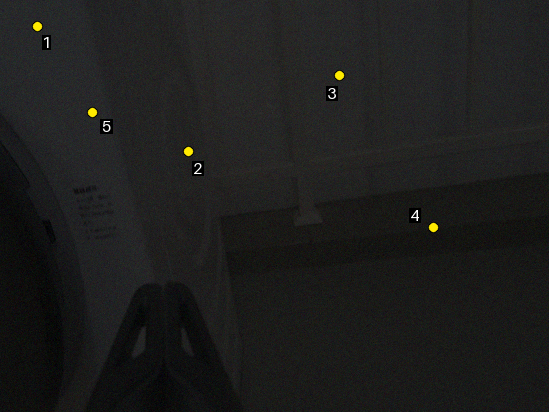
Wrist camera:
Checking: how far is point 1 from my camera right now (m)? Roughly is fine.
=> 0.3 m
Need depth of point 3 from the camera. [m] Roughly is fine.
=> 1.3 m
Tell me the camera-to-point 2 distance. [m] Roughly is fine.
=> 0.6 m
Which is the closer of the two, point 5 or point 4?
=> Point 5
